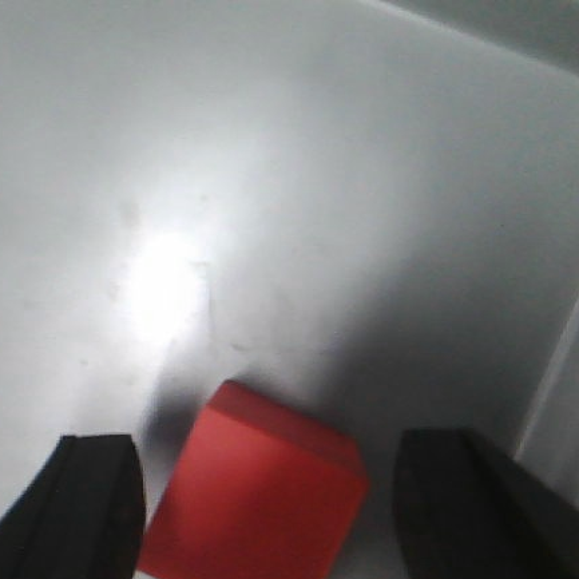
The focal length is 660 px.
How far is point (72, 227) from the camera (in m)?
0.17
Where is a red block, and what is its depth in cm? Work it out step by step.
Position in the image: (254, 522)
Edges: (174, 470), (339, 549)
Apparent span = √((339 - 174)² + (549 - 470)²) = 183 px
Physical span ≈ 3.6 cm
Distance = focal length · physical span / apparent span = 660 · 3.6 / 183 = 13.0 cm
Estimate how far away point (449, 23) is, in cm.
16.3
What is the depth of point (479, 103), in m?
0.16
